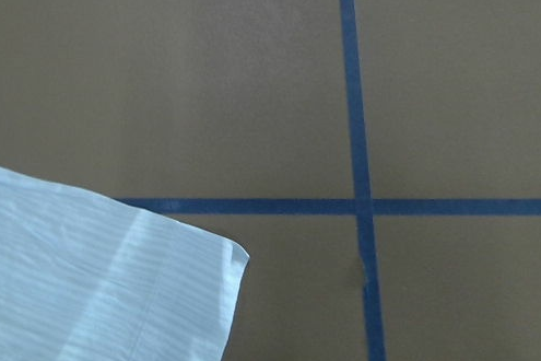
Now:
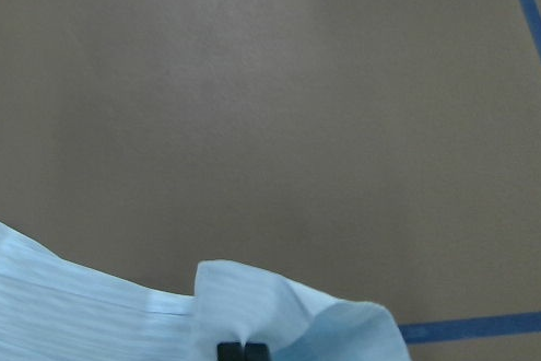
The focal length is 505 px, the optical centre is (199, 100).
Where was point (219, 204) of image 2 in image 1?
[42, 98]
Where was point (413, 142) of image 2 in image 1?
[209, 59]
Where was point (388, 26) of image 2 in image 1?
out of view
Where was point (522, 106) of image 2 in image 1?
[310, 34]
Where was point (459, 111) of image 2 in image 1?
[255, 35]
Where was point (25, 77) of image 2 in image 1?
out of view
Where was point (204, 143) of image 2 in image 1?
[41, 50]
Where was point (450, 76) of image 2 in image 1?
[255, 6]
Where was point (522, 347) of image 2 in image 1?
[258, 227]
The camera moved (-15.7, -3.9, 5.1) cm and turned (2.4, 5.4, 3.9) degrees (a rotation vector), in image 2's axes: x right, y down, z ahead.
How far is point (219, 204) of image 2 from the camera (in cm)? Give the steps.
In image 1: (42, 98)
Lens distortion: small
Corrected for the turn = (42, 98) rotated by (-2.4, -5.4, -3.9) degrees = (-11, 132)
Shift in x = -11 − 219 = -230 px
Pixels from centre = -11 − 199 = -210 px
Depth = (focal length × move right − pixels from centre × move ahead) / shift = (505 × (-15.7) − (-210) × 5.1) / (-230) = (-7928.5 − (-1071)) / (-230) = -6857.5 / (-230) = 29.8 cm
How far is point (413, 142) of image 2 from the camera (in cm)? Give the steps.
In image 1: (209, 59)
Lens distortion: small
Corrected for the turn = (209, 59) rotated by (-2.4, -5.4, -3.9) degrees = (159, 81)
Shift in x = 159 − 413 = -254 px
Pixels from centre = 159 − 199 = -40 px
Depth = (focal length × move right − pixels from centre × move ahead) / shift = (505 × (-15.7) − (-40) × 5.1) / (-254) = (-7928.5 − (-204)) / (-254) = -7724.5 / (-254) = 30.4 cm
